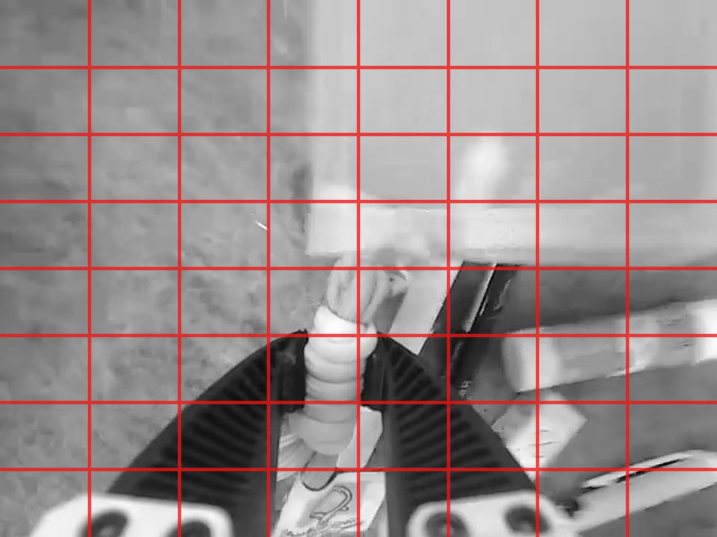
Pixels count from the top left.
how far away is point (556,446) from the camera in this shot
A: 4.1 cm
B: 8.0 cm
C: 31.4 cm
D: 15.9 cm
D
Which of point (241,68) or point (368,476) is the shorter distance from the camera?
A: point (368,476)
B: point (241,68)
B
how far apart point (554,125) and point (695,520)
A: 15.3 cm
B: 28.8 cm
A
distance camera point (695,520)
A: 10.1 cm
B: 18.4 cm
B
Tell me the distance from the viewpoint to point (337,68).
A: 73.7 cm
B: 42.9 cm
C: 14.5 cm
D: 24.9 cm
C
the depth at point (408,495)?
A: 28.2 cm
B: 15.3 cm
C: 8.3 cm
C
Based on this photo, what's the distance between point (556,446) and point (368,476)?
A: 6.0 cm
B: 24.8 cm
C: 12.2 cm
A
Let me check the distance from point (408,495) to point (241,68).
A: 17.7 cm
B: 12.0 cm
B
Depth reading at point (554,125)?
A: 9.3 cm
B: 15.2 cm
B
